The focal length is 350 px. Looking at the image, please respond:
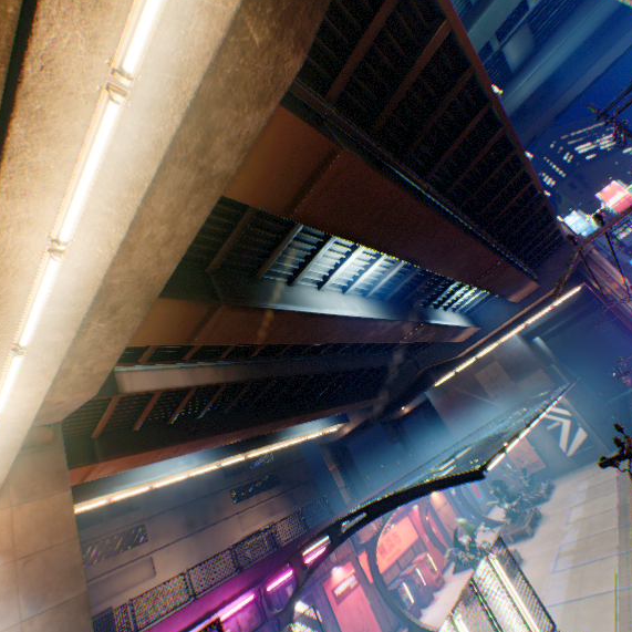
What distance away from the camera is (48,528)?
35.9ft

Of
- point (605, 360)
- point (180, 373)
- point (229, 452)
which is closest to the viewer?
point (180, 373)

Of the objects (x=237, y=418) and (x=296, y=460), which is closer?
(x=237, y=418)

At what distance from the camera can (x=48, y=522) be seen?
36.1 ft

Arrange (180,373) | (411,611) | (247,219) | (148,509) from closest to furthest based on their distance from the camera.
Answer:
(247,219), (180,373), (411,611), (148,509)

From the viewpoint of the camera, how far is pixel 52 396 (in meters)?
9.04

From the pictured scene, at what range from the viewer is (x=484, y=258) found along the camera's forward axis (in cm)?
1699

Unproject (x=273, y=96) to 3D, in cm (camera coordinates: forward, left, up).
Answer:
(540, 62, 329)

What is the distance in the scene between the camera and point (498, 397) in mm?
37335

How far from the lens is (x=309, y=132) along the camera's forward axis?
7146mm

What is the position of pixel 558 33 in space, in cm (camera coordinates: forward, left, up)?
(3049, -2123, 2463)

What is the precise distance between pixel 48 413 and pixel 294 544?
1541 cm

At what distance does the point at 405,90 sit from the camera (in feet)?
29.5

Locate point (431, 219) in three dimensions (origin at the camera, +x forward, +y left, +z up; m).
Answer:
(11.90, -3.92, 3.26)

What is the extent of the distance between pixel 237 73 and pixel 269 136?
1926 millimetres

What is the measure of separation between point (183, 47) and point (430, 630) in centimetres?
2528

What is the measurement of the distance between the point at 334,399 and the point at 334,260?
17.9m

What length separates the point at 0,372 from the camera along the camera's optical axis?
6.66m

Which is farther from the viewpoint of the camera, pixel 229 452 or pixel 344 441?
pixel 344 441

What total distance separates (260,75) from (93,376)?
7991 millimetres

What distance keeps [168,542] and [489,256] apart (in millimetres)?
37918

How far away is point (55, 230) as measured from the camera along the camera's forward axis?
4.92m

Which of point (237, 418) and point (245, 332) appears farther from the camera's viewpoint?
point (237, 418)
